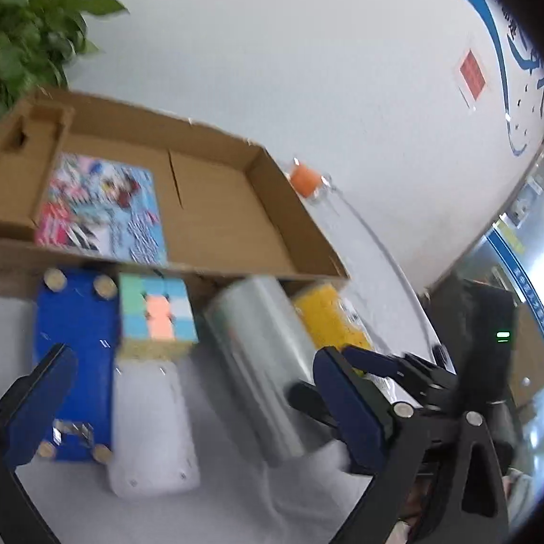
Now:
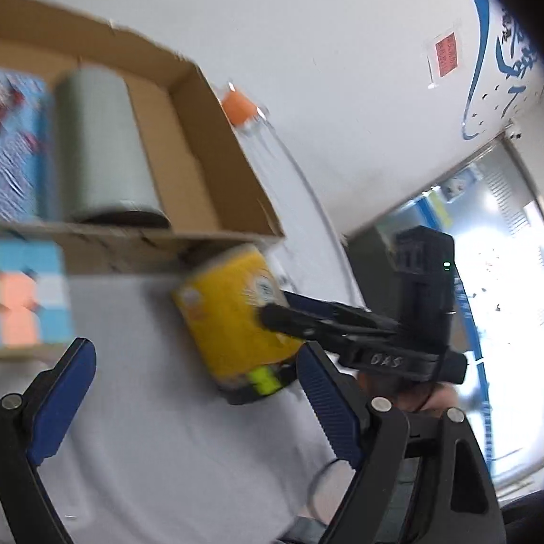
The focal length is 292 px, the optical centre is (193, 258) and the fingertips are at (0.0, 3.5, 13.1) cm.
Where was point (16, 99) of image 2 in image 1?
[134, 186]
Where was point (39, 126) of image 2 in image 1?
[155, 205]
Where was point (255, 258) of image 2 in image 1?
[330, 290]
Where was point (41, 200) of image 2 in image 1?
[167, 253]
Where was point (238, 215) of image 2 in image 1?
[310, 264]
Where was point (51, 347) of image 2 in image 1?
[182, 344]
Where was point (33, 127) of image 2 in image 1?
[151, 206]
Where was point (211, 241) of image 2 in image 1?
[291, 280]
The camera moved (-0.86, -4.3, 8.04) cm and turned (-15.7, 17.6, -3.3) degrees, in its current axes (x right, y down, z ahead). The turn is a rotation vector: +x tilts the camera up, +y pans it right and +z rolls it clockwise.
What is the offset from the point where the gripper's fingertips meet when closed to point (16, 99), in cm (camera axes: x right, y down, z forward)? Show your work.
In image 1: (134, 186)
Lens distortion: too large to triangulate
Depth by eye ≈ 18.0 cm
Right of the camera ≈ -14.4 cm
Down from the camera ≈ -13.0 cm
Offset = (right, down, depth) − fingertips = (-14.4, -13.0, 18.0) − (0.0, 3.5, 13.1) = (-14.4, -16.5, 4.9) cm
Between the fingers? no
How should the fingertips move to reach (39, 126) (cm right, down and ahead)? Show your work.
In image 1: (155, 205)
Lens distortion: too large to triangulate
Depth by eye ≈ 18.0 cm
Right of the camera ≈ -11.5 cm
Down from the camera ≈ -9.9 cm
Offset = (right, down, depth) − fingertips = (-11.5, -9.9, 18.0) − (0.0, 3.5, 13.1) = (-11.5, -13.4, 4.9) cm
Between the fingers? no
